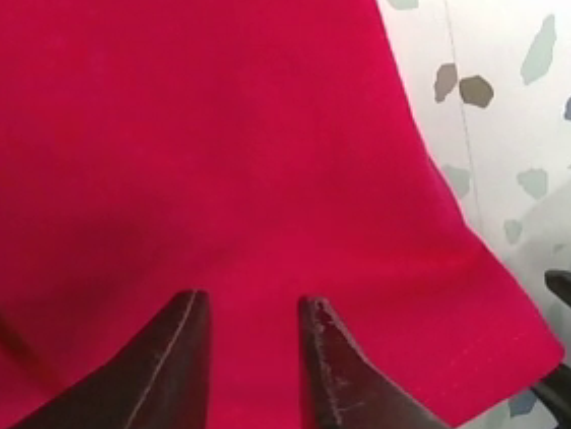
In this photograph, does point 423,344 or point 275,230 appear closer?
point 275,230

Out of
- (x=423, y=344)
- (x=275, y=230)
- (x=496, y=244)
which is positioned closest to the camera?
(x=275, y=230)

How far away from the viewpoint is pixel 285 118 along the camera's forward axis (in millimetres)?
175

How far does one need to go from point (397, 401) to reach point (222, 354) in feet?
0.324

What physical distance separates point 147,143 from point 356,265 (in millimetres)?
66

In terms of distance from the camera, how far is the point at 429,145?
0.697 ft

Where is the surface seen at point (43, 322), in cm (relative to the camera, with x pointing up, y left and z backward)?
(-2.2, 4.9, -16.1)

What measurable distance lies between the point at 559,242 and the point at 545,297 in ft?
0.064

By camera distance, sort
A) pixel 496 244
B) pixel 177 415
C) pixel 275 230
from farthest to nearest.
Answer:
pixel 496 244 > pixel 275 230 > pixel 177 415

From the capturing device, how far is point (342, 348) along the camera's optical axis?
4.40 inches

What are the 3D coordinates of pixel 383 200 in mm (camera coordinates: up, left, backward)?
(4, -24, -194)

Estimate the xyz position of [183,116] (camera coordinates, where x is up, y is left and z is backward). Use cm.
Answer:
(2.0, 2.1, -16.3)

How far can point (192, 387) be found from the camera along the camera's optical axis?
0.437 ft

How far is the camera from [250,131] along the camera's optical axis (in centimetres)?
17.2

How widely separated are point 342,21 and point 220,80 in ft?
0.099

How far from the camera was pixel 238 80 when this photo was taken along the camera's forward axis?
16.7cm

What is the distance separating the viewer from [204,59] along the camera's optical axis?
0.161 m

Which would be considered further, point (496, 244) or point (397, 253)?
point (496, 244)

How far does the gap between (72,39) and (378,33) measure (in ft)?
0.222

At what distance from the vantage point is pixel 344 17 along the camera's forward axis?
0.561 feet

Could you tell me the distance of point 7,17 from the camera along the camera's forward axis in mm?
139

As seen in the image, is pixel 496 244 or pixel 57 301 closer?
pixel 57 301
